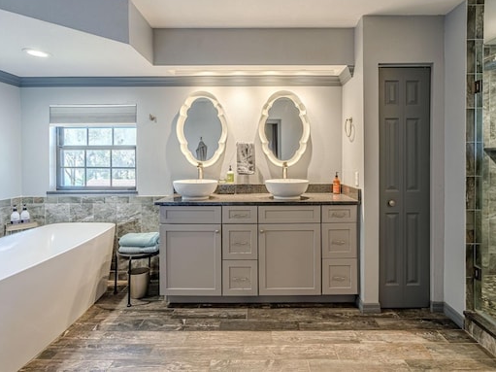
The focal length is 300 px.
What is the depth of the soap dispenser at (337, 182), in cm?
330.1
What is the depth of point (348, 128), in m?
3.14
